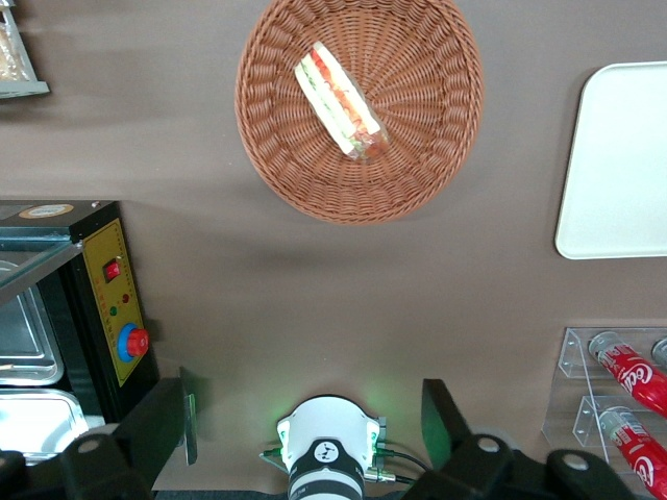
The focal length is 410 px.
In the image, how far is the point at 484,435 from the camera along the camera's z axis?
0.108 metres

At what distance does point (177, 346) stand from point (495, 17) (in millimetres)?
675

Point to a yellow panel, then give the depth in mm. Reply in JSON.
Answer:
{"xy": [109, 302], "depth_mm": 562}

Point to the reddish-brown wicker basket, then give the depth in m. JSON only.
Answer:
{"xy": [281, 156], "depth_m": 0.535}

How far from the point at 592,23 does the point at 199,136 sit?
515 mm

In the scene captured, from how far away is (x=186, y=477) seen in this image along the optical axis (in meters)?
0.820

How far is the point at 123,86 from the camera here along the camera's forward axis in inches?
20.70

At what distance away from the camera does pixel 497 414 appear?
2.428ft

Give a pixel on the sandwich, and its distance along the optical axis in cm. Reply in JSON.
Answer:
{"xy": [339, 99], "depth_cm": 43.8}

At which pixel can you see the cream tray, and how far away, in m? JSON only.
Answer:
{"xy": [620, 156], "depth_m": 0.549}

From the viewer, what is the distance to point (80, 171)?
571 mm

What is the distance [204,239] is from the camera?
61.0 centimetres

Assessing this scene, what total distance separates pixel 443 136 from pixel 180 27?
1.168 ft

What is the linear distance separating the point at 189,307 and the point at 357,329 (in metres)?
0.279

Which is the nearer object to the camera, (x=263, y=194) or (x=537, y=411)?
(x=263, y=194)

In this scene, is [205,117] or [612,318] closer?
[205,117]

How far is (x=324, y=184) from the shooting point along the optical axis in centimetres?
55.4

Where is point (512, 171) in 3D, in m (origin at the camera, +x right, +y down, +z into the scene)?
(0.245, -0.117, 0.561)

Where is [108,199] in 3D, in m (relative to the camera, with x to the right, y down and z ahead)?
(-0.332, -0.082, 0.587)

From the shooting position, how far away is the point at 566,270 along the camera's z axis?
24.47 inches

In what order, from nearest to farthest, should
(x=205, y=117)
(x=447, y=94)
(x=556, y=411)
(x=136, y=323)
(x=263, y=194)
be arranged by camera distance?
1. (x=447, y=94)
2. (x=205, y=117)
3. (x=263, y=194)
4. (x=136, y=323)
5. (x=556, y=411)
